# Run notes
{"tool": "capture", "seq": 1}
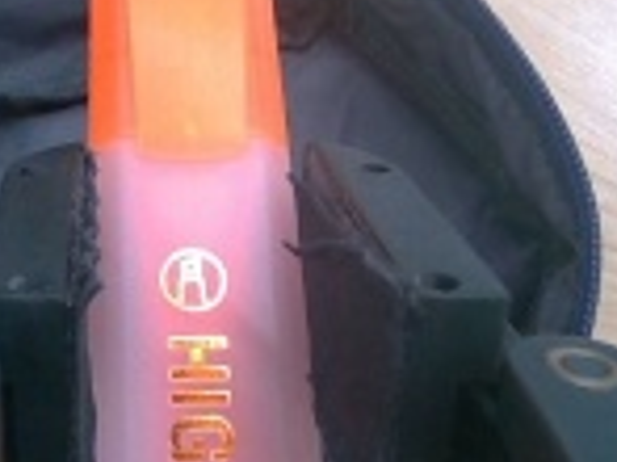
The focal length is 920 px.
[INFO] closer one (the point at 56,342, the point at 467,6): the point at 56,342
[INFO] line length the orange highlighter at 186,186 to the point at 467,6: 87 millimeters
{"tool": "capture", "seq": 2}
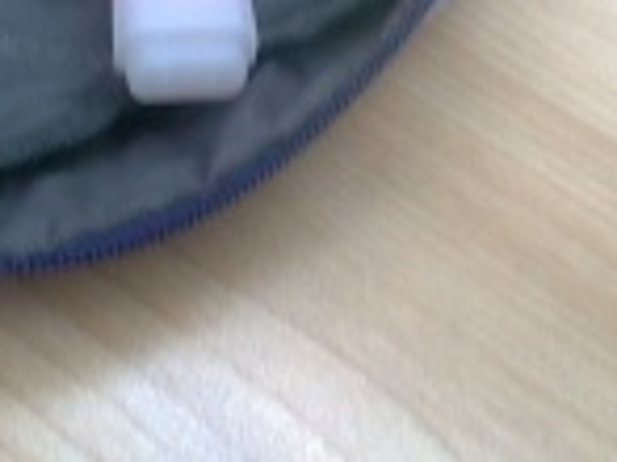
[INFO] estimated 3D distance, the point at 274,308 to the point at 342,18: 58 millimeters
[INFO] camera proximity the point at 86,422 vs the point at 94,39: the point at 86,422
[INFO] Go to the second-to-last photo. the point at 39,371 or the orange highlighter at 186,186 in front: the point at 39,371
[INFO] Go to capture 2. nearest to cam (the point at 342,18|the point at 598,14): the point at 342,18
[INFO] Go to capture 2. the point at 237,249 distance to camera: 172 millimeters
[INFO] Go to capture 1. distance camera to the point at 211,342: 93 millimeters
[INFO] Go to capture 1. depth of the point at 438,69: 193 millimeters
